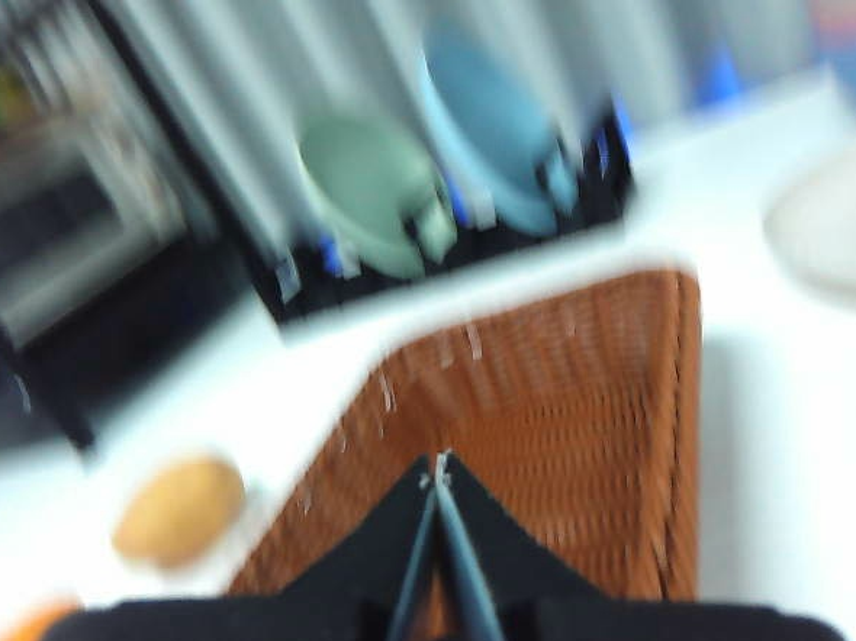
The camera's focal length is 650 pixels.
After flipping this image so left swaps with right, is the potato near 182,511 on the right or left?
right
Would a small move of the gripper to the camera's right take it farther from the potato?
yes
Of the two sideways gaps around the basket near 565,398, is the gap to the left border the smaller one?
no
